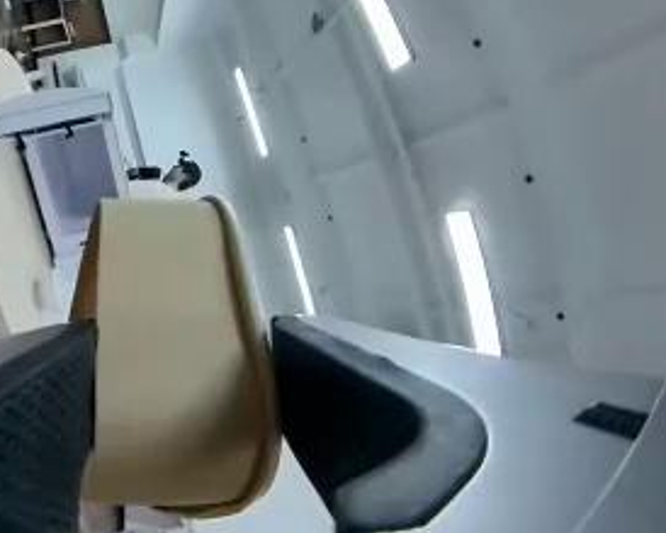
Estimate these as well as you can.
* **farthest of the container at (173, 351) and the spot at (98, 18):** The spot at (98, 18).
